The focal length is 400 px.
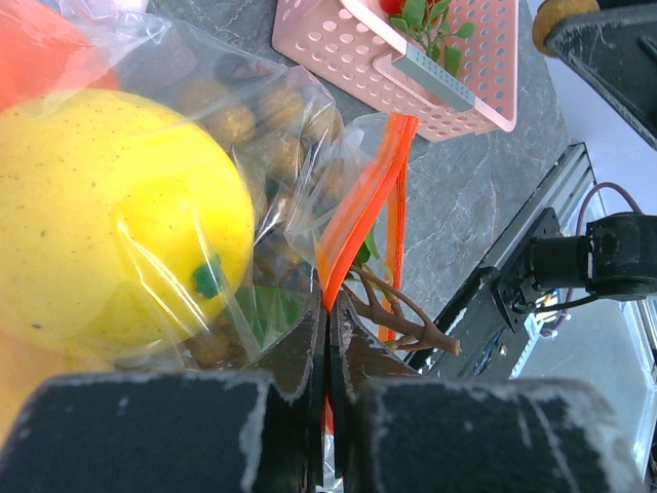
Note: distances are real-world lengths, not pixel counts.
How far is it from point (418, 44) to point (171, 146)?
0.985 feet

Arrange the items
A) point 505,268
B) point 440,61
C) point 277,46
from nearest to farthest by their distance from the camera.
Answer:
1. point 277,46
2. point 440,61
3. point 505,268

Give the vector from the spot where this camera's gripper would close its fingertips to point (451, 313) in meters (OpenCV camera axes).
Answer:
(0.120, 0.050, 0.257)

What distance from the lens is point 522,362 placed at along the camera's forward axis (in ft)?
1.57

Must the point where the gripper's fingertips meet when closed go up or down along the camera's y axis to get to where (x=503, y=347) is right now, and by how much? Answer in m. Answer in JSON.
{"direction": "down", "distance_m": 0.096}

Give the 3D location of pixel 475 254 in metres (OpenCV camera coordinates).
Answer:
(0.155, 0.009, 0.440)

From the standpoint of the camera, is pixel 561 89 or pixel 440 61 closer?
pixel 440 61

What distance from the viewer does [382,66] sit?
274mm

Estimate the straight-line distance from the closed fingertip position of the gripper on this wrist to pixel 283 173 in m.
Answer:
0.06

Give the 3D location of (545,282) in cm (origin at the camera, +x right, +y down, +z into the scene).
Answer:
(25.4, 4.5, 48.0)

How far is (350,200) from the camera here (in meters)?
0.14

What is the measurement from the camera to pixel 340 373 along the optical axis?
0.259 ft

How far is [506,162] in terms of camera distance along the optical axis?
504mm

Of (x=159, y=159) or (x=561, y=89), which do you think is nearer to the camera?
(x=159, y=159)

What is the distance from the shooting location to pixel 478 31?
387mm

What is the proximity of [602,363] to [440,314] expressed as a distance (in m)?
0.44

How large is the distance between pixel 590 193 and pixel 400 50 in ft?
1.90

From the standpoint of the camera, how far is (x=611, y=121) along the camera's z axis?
636 millimetres

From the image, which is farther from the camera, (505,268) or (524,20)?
(524,20)

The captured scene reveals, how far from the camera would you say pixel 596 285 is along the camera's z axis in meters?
0.42

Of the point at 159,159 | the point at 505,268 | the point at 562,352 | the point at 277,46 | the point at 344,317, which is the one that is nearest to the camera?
the point at 344,317

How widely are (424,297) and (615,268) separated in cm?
20.0

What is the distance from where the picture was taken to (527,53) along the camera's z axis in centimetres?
57.2

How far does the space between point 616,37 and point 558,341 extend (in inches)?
19.15

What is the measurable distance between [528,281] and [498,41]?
0.897ft

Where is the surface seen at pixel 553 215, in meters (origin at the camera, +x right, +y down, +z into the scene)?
(0.306, -0.043, 0.557)

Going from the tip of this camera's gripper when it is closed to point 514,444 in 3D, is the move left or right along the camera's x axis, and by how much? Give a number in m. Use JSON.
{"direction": "right", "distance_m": 0.016}
